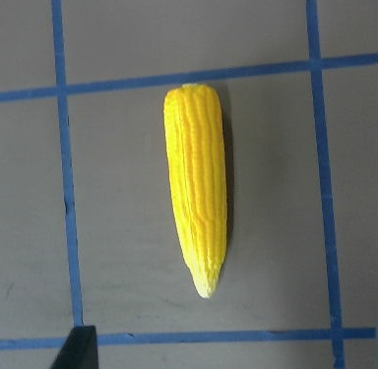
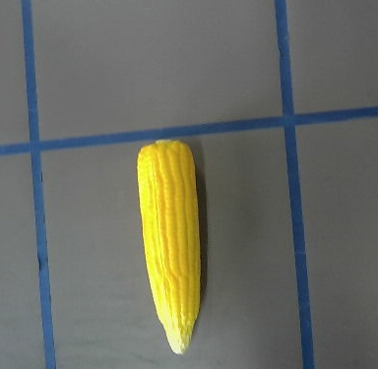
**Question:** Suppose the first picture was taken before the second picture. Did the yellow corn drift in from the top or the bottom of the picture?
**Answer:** the top

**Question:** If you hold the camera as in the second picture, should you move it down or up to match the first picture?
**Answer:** down

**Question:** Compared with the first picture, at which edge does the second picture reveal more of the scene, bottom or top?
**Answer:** top

